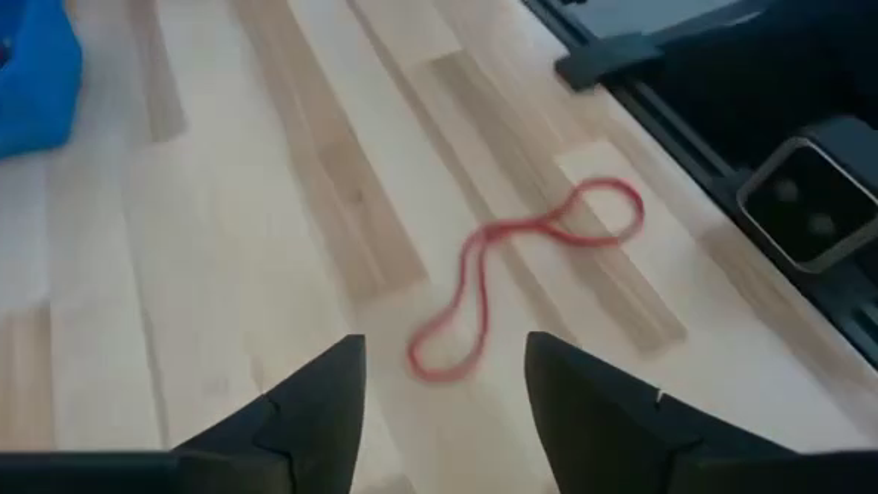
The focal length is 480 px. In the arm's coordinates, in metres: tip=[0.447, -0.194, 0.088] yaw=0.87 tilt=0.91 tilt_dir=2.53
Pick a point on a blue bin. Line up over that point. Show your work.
Blue bin: at (2, 111)
Spot straight below the gripper: (462, 445)
Error right in the image ≈ -0.238 m
Error up in the image ≈ 0.168 m
Image right, in the arm's axes = (cos(yaw), sin(yaw)) = (cos(0.87), sin(0.87)) = (0.645, 0.764)
Image up, in the arm's axes = (-sin(yaw), cos(yaw)) = (-0.764, 0.645)
Move = error right × image right + error up × image up = -0.238 × (0.645, 0.764) + 0.168 × (-0.764, 0.645) = (-0.282, -0.073) m
Target = tip + move = (0.447, -0.194) + (-0.282, -0.073) = (0.165, -0.267) m
Length of the move = √((-0.282)² + (-0.073)²) = 0.291 m
Lined up already (within 0.02 m)? 0.291 ≥ 0.02, so no
